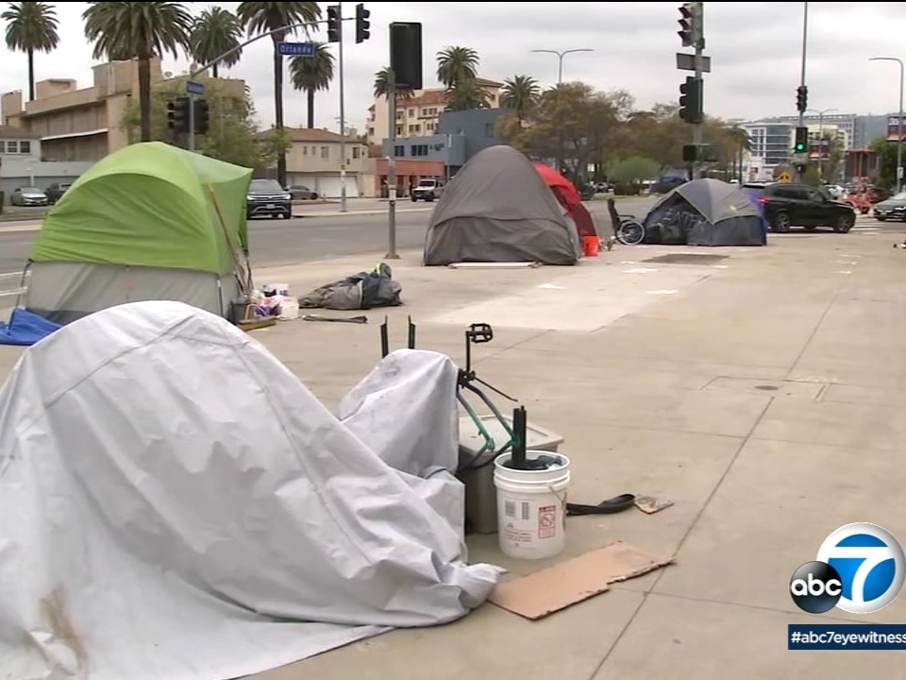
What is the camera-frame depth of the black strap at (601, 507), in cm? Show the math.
Opposite edges: (566, 512), (635, 501)
Actual size across the view ≈ 37.1 cm
Size in the image = √((635 − 566)² + (512 − 501)²) = 70 px
Focal length ≈ 1030 px
Depth = focal length × actual size / size in the image = 1030 × 37.1 / 70 = 545.9 cm
